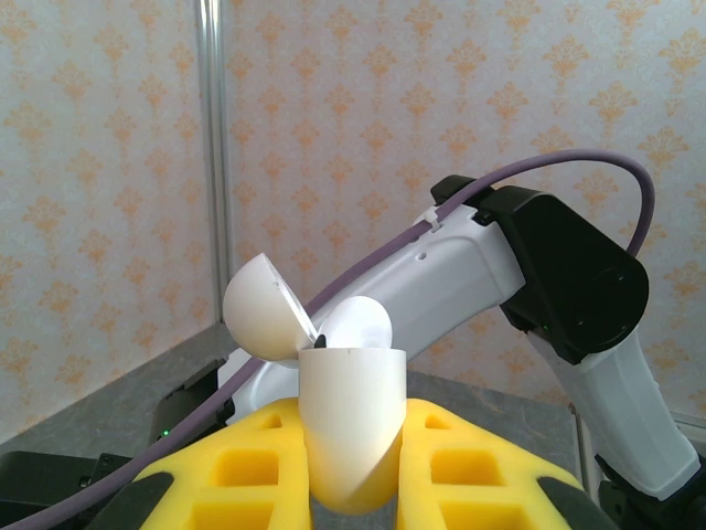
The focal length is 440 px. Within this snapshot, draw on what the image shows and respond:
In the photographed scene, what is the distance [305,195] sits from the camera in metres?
0.846

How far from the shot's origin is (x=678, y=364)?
2.163 feet

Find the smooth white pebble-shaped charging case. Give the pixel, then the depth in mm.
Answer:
(348, 398), 74 mm

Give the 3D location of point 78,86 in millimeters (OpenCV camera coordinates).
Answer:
(-392, -261, 626)

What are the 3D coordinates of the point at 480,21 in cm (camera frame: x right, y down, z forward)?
(20.1, -37.0, 65.2)

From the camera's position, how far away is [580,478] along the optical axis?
1.791ft

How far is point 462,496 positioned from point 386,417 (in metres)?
0.020

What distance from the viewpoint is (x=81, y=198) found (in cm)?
65.5

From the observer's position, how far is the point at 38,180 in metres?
0.595

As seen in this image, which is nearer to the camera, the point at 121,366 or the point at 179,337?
the point at 121,366

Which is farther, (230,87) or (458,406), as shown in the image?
(230,87)

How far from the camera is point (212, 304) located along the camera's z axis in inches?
38.11

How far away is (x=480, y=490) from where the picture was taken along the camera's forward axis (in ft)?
0.190

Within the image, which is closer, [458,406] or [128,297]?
[458,406]

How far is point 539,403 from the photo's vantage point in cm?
69.5

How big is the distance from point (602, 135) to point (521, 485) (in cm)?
70.2

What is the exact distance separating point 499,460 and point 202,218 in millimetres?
905

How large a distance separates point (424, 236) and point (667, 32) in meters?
0.577
